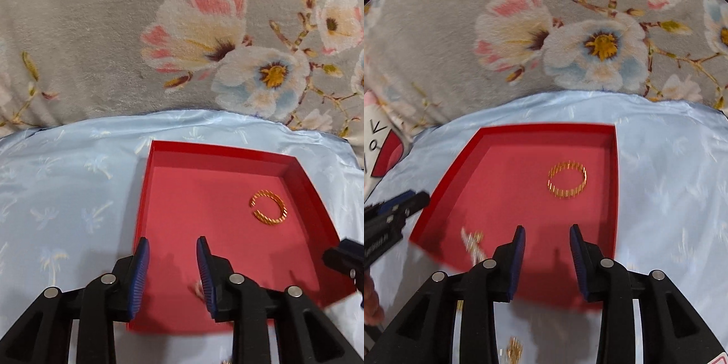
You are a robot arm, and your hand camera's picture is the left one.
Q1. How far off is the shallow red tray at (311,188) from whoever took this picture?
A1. Approximately 0.250 m

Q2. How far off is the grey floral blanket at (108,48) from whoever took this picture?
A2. Approximately 0.262 m

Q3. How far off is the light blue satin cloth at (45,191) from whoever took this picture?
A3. Approximately 0.239 m

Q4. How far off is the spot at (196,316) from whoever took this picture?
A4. Approximately 0.157 m

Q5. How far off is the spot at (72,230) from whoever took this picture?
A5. Approximately 0.209 m

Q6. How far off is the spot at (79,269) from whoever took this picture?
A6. Approximately 0.175 m

